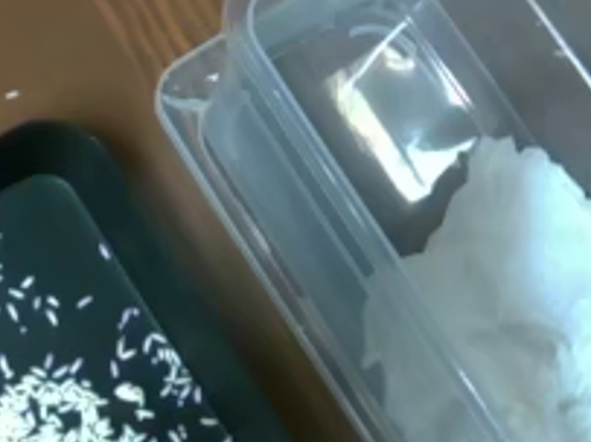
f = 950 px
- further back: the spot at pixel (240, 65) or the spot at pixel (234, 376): spot at pixel (234, 376)
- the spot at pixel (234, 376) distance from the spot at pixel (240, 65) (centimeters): 13
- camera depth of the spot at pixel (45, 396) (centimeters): 36
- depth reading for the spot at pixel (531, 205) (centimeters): 41
